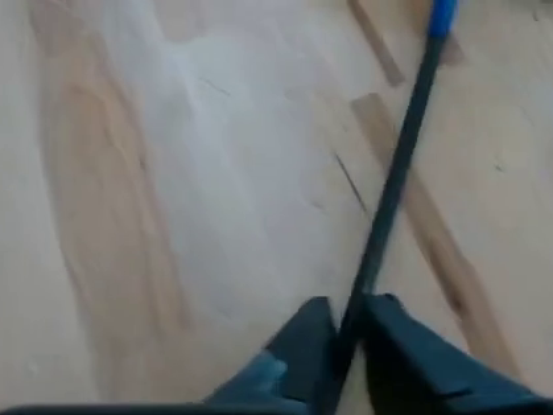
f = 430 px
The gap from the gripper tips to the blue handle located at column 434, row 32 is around 0.08 metres.
